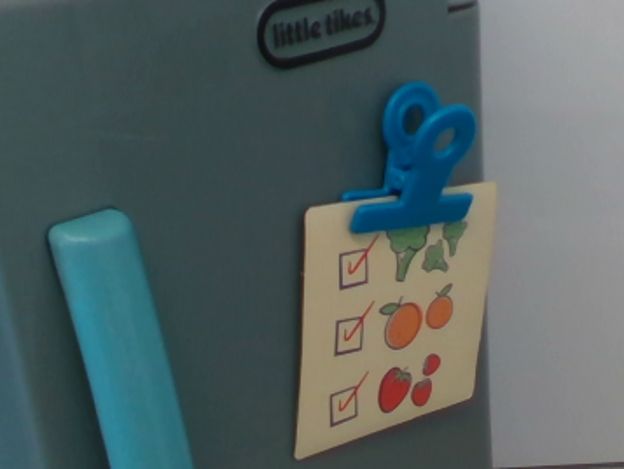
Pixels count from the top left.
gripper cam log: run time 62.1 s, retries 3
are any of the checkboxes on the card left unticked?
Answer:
no, all are ticked
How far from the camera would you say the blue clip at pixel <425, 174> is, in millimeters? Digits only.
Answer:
307
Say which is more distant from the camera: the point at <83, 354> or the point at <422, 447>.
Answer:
point at <422, 447>
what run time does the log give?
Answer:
The run time is 62.1 s.
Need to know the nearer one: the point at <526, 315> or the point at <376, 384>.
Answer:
point at <376, 384>
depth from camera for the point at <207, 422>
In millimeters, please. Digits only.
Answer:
283
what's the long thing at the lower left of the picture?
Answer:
It's a teal plastic handle.
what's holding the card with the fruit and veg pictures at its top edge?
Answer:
a blue plastic clip
